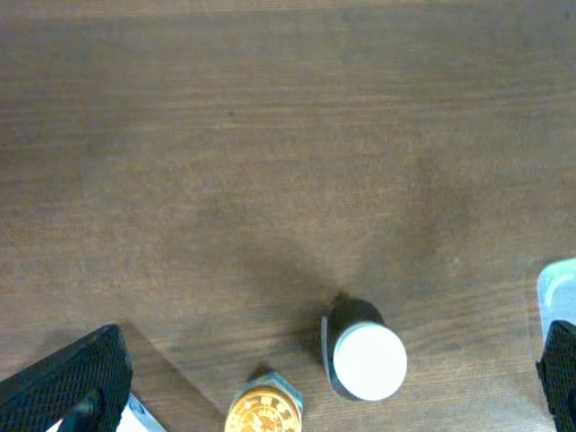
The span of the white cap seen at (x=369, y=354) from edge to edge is 31 mm.
